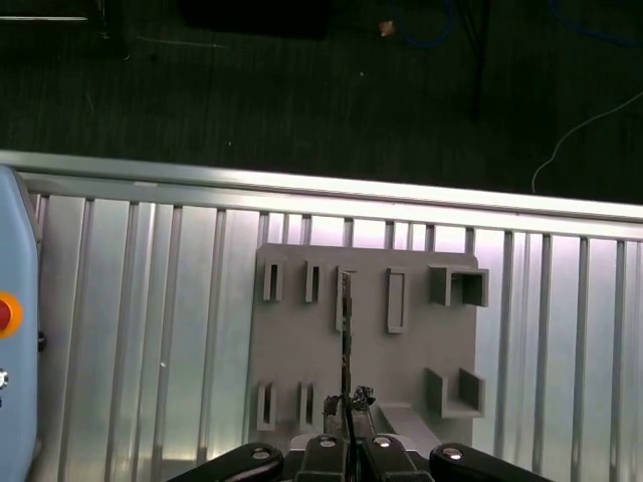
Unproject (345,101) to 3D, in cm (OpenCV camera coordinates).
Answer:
(7.5, -43.7, 120.0)

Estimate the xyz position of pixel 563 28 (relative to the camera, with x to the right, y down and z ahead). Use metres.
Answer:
(0.803, -0.720, 1.300)

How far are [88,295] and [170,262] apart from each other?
77mm

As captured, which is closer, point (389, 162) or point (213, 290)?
point (213, 290)

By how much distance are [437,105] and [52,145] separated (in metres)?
1.144

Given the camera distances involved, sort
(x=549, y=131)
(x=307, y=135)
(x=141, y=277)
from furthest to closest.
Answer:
(x=549, y=131), (x=307, y=135), (x=141, y=277)

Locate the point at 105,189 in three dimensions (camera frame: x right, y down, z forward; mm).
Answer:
(-194, -52, 359)

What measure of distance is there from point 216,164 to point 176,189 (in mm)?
831

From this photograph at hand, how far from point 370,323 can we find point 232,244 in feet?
0.478

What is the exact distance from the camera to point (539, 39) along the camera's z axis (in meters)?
1.287

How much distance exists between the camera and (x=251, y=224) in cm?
36.8

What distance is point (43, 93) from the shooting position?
1134mm

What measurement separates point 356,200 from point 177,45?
41.70 inches

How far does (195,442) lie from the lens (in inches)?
14.02

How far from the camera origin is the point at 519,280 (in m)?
0.387

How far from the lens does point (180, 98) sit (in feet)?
3.795

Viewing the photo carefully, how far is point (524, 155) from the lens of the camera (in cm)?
125.1

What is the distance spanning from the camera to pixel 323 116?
3.906ft

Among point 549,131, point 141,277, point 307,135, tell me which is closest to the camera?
point 141,277

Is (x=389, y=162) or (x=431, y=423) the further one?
(x=389, y=162)

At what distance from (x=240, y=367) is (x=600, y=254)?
14.51 inches

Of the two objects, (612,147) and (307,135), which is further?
(612,147)

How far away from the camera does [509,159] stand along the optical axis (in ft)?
4.084
